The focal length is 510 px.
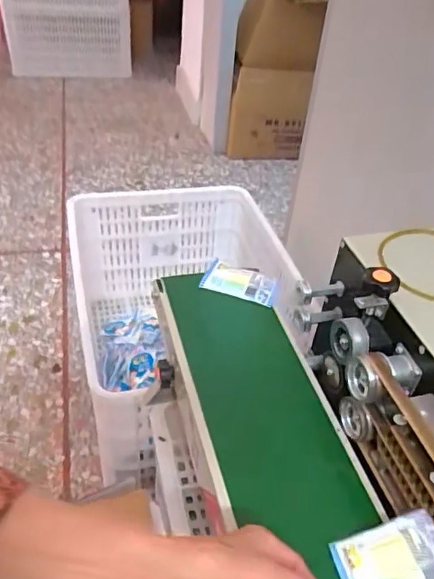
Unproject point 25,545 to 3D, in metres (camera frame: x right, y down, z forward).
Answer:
(-0.124, 0.165, 0.315)

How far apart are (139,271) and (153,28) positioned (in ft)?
4.046

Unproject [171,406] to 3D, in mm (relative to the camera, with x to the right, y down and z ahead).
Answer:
(-65, 167, 715)

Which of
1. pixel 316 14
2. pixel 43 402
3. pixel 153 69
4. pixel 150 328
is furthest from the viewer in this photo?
pixel 153 69

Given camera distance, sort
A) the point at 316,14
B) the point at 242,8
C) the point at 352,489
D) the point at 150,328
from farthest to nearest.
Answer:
the point at 242,8
the point at 316,14
the point at 150,328
the point at 352,489

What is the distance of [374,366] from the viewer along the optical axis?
48.7 cm

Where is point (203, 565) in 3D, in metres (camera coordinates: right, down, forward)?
(-0.009, 0.178, 0.313)

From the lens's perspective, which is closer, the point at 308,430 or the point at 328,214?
the point at 308,430

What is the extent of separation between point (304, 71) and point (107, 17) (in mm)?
856

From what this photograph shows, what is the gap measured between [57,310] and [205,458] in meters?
0.857

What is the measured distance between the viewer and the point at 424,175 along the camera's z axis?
4.620 feet

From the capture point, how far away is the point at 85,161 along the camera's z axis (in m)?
1.850

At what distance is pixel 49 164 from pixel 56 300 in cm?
67.3

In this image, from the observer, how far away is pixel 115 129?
1.991 metres

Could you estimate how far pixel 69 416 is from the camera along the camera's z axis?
106.1cm

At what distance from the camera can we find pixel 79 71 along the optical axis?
87.34 inches

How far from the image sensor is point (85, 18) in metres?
2.062

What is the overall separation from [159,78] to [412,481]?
6.945 feet

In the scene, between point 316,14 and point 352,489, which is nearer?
point 352,489

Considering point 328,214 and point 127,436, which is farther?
point 328,214

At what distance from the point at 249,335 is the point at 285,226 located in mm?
1102

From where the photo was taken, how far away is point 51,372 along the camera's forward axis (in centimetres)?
114.0

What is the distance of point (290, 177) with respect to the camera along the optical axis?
1841mm
